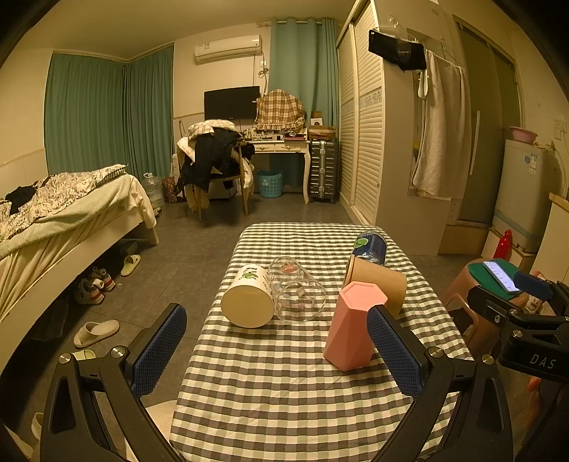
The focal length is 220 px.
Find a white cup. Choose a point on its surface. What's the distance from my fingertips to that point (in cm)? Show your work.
Where the fingertips would meet: at (275, 300), depth: about 13.1 cm
White cup: at (248, 305), depth: about 27.3 cm
Forward = object depth - fingertip depth = 27.3 - 13.1 = 14.2 cm
Right of the fingertips: about -3.6 cm
Down from the fingertips: about 4.4 cm
Total distance = sqrt(forward^2 + right^2 + down^2) = sqrt(14.2^2 + (-3.6)^2 + 4.4^2) = 15.3 cm
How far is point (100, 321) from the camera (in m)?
0.826
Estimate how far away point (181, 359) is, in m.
0.732
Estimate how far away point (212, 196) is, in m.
2.440
